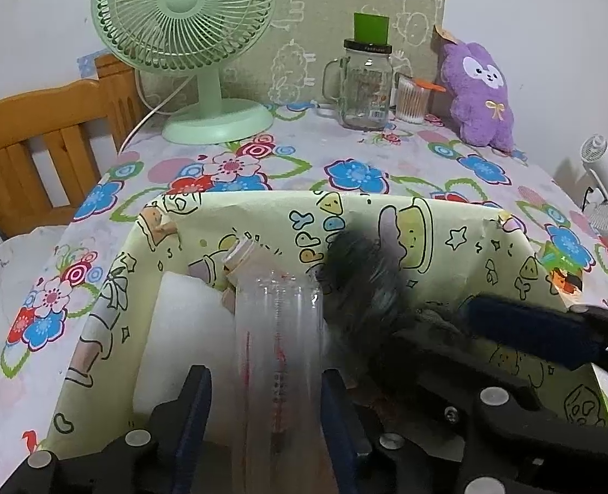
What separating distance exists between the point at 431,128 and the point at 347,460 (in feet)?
1.919

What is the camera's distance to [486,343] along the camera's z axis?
162 mm

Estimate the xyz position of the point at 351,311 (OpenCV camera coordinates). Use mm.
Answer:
(20, 27, 137)

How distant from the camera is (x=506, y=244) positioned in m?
0.159

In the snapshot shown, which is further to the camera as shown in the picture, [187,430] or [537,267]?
[537,267]

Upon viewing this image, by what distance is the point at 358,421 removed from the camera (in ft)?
0.263

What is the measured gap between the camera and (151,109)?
1.851 feet

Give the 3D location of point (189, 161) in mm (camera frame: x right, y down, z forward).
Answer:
(-143, -113, 403)

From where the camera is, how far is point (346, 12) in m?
0.491

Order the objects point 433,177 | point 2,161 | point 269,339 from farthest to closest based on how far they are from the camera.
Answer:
point 2,161 → point 433,177 → point 269,339

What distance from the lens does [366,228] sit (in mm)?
167

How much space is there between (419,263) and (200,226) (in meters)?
0.119

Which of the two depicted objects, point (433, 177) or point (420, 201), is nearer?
point (420, 201)

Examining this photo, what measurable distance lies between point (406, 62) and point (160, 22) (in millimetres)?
454

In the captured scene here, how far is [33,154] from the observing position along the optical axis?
21.47 inches

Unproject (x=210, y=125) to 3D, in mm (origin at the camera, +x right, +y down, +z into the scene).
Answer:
(-128, -176, 445)

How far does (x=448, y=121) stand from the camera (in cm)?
57.8

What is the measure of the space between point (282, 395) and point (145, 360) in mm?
55

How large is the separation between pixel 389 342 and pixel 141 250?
10.9 centimetres

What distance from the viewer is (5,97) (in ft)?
1.460

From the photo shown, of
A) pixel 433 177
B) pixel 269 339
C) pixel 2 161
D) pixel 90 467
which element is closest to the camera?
pixel 90 467

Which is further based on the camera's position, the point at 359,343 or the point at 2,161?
the point at 2,161
